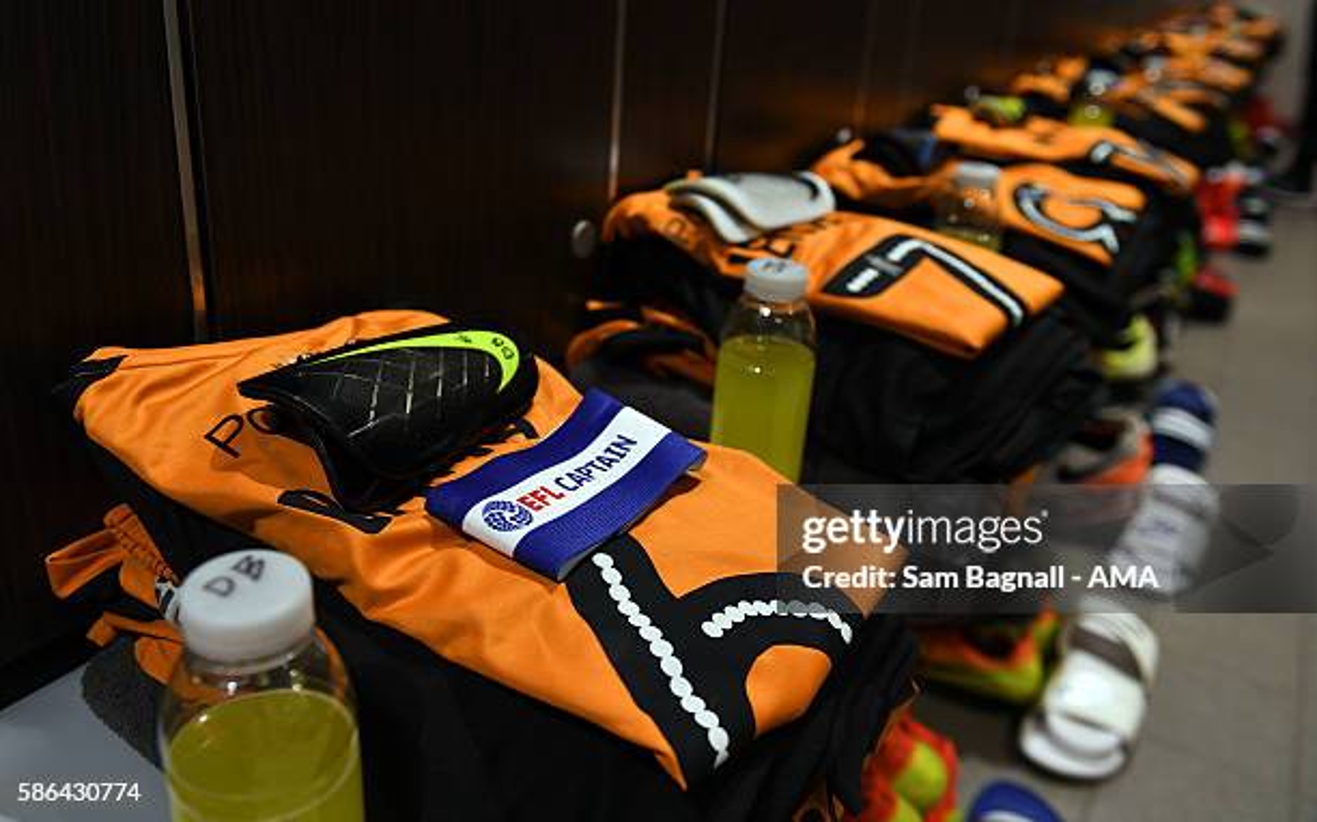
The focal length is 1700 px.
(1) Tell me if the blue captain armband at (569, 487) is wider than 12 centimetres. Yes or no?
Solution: No.
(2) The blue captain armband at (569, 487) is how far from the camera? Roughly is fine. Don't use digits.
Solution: Seventy-eight centimetres.
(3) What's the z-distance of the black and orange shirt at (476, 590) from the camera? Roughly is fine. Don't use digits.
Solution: Seventy-three centimetres.
